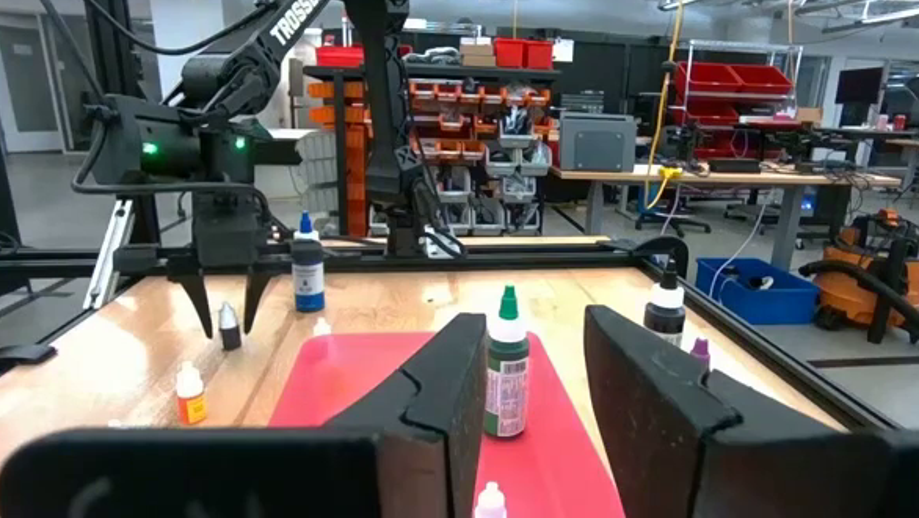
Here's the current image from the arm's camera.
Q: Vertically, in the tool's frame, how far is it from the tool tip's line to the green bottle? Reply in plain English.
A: In the gripper frame, the vertical correction needed to align with the green bottle is 6.5 inches down.
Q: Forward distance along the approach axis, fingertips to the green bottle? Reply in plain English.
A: In the gripper's forward direction, the gap from the tips to the green bottle measures 8.7 inches.
